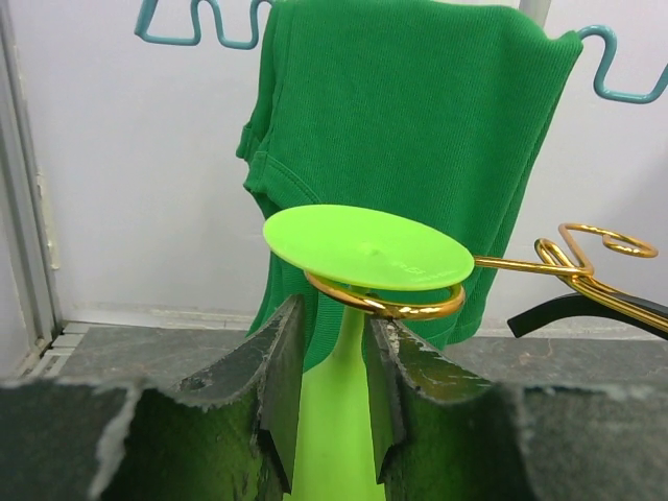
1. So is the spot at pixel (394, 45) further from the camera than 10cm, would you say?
yes
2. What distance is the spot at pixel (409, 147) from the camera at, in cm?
roughly 23.5cm
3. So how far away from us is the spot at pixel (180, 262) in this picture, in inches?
roughly 21.6in
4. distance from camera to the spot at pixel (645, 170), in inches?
roughly 22.4in
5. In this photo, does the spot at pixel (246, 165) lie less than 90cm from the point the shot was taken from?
yes
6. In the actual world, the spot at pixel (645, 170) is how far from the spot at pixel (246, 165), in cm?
roughly 55.2cm
